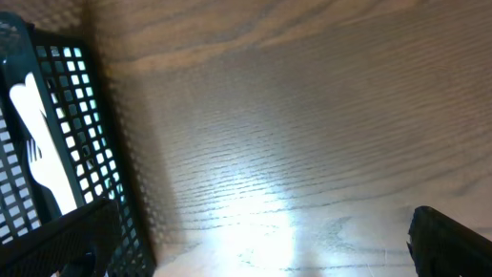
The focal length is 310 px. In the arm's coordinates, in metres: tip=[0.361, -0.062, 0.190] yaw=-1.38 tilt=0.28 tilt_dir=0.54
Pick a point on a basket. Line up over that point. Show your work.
Basket: at (8, 51)
Where the gripper would land: (284, 116)
Gap right in the picture ≈ -0.266 m
Gap up in the picture ≈ 0.059 m
Picture right, in the arm's axes = (cos(yaw), sin(yaw)) = (cos(-1.38), sin(-1.38)) = (0.190, -0.982)
Picture up, in the arm's axes = (-sin(yaw), cos(yaw)) = (0.982, 0.190)
Move = gap right × picture right + gap up × picture up = -0.266 × (0.190, -0.982) + 0.059 × (0.982, 0.190) = (0.007, 0.272) m
Target = tip + move = (0.361, -0.062) + (0.007, 0.272) = (0.368, 0.210) m
Distance to move = √(0.007² + 0.272²) = 0.272 m
Already lined up (within 0.02 m)? 0.272 ≥ 0.02, so no
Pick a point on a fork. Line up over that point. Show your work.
Fork: at (50, 177)
Where the gripper would land: (284, 116)
Gap right in the picture ≈ -0.246 m
Gap up in the picture ≈ -0.071 m
Picture right, in the arm's axes = (cos(yaw), sin(yaw)) = (cos(-1.38), sin(-1.38)) = (0.190, -0.982)
Picture up, in the arm's axes = (-sin(yaw), cos(yaw)) = (0.982, 0.190)
Move = gap right × picture right + gap up × picture up = -0.246 × (0.190, -0.982) + (-0.071) × (0.982, 0.190) = (-0.116, 0.228) m
Target = tip + move = (0.361, -0.062) + (-0.116, 0.228) = (0.245, 0.166) m
Distance to move = √((-0.116)² + 0.228²) = 0.256 m
Already lined up (within 0.02 m)? 0.256 ≥ 0.02, so no
